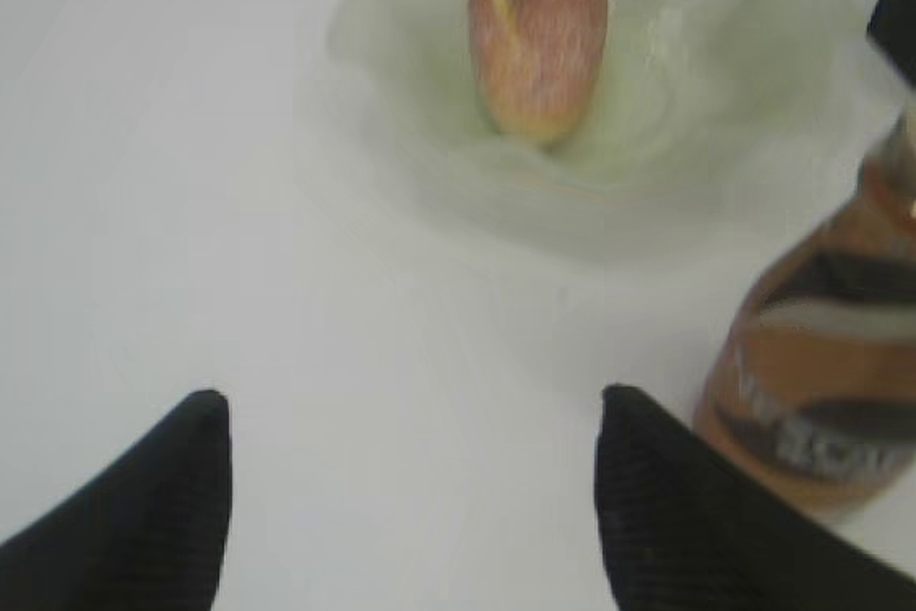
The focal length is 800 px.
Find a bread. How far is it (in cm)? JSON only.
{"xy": [538, 10], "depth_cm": 34.7}
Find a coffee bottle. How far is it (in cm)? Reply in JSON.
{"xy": [809, 392], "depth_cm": 19.6}
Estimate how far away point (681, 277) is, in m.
0.317
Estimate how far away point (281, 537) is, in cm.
26.5
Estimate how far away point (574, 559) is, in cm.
25.3
